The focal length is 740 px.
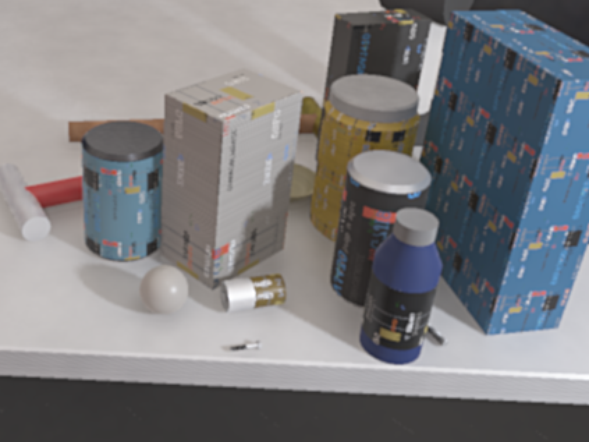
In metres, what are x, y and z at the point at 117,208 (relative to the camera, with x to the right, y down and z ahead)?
(-0.152, -0.010, 0.622)

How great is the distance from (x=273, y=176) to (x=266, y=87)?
77 mm

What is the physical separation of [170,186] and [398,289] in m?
0.209

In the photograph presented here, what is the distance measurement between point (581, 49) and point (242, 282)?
0.317m

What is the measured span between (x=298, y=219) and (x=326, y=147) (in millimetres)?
99

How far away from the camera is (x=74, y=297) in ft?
1.998

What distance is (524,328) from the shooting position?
0.642 meters

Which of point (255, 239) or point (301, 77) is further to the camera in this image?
point (301, 77)

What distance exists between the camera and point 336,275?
645mm

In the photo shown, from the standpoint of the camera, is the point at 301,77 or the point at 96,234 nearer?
the point at 96,234

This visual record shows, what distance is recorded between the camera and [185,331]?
1.946 ft

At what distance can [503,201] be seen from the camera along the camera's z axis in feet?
1.946

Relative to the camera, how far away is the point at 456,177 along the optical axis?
0.656 metres

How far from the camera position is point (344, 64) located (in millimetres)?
768

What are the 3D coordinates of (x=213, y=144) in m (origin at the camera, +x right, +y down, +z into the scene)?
(-0.063, -0.060, 0.569)

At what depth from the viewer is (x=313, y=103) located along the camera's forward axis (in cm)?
93.5

